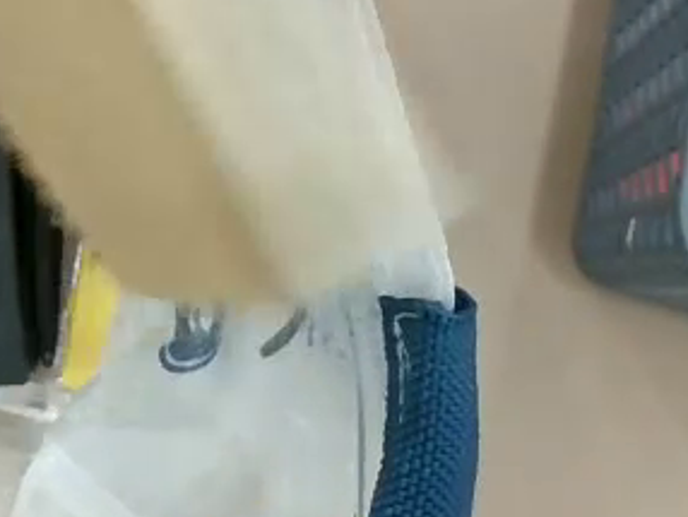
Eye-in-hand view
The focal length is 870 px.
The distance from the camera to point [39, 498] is 0.328 meters.
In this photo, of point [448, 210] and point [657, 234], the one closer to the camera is point [657, 234].
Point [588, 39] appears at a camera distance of 0.370 meters.
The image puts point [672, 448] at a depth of 0.358 meters.
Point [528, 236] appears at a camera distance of 0.359 meters.
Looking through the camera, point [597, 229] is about 0.327 meters away.
